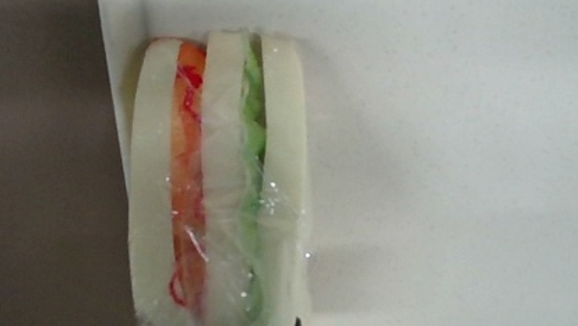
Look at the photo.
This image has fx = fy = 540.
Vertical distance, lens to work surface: 18.4 cm
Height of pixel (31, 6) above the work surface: 0.0 cm
